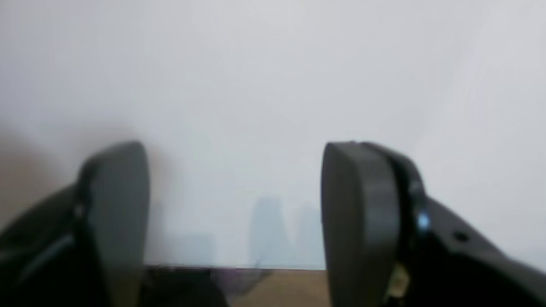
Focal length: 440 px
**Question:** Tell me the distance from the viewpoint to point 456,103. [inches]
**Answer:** 7.8 in

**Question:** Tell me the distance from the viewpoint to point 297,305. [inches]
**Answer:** 39.2 in

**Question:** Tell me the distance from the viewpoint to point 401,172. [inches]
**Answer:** 3.5 in

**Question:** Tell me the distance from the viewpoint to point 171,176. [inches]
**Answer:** 9.4 in

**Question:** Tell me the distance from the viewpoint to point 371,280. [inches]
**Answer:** 3.4 in

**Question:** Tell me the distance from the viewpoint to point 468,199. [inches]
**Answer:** 7.9 in

